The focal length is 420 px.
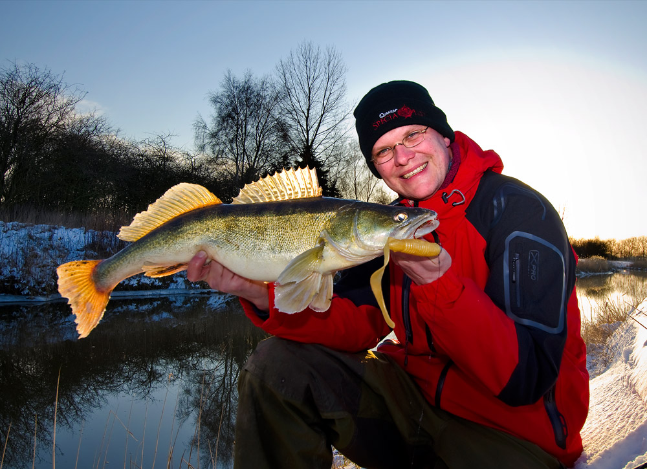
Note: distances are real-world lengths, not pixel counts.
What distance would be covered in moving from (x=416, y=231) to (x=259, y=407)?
1232 mm

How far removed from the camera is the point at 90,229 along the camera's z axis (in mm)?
11133

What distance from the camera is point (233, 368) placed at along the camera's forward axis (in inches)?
232

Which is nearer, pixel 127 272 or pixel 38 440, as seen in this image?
pixel 127 272

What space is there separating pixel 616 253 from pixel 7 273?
38955mm

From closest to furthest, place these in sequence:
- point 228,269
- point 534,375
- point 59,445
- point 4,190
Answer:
point 534,375 < point 228,269 < point 59,445 < point 4,190

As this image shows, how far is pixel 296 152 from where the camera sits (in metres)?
23.3

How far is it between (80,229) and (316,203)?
10848mm

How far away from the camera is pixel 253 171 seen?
24.2 meters

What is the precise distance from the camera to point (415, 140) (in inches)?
99.1

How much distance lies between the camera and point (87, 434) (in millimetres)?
3984

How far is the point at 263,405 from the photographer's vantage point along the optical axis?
86.0 inches

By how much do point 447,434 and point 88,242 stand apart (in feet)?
36.1

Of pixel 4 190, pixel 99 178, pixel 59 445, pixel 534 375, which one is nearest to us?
pixel 534 375

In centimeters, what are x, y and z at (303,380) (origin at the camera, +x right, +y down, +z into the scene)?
(-11, 77, 220)

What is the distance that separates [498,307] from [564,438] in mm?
649

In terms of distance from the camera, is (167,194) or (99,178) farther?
(99,178)

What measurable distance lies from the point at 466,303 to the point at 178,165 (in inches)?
935

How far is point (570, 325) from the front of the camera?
1981 mm

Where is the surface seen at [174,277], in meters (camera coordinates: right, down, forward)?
(-4.20, 1.22, 11.71)

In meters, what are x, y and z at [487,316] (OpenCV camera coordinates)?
(0.67, 0.33, 1.69)

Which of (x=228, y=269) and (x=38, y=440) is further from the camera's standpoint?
(x=38, y=440)

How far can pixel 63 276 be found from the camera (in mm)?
2469
